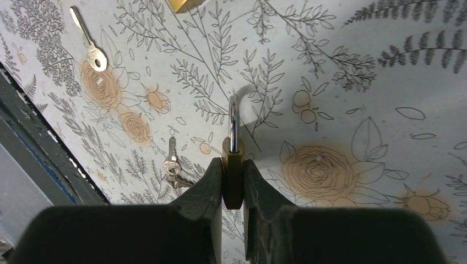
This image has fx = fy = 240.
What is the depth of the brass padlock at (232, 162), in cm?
13.5
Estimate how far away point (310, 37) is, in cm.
11.1
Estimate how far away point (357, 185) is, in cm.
13.6
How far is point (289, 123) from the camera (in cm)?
13.5
